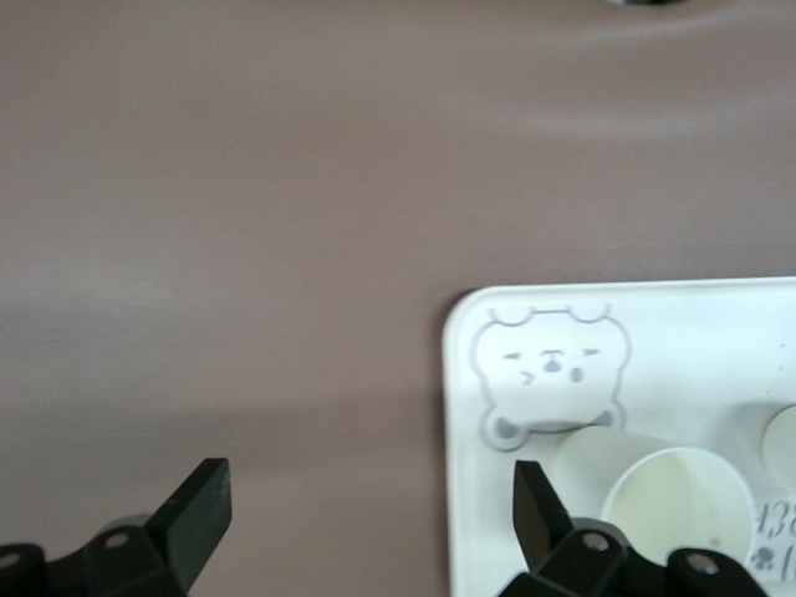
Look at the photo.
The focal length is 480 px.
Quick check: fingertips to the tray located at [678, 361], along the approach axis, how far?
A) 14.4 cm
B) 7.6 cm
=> A)
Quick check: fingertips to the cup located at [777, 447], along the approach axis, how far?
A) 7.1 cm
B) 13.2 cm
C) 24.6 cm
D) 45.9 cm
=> B)
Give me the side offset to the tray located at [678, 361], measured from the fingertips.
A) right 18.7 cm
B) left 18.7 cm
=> A)
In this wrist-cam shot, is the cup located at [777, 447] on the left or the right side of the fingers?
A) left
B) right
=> B)
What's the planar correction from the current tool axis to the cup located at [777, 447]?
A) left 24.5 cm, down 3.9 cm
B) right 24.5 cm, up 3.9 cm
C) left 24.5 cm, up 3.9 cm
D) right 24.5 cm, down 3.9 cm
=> D)
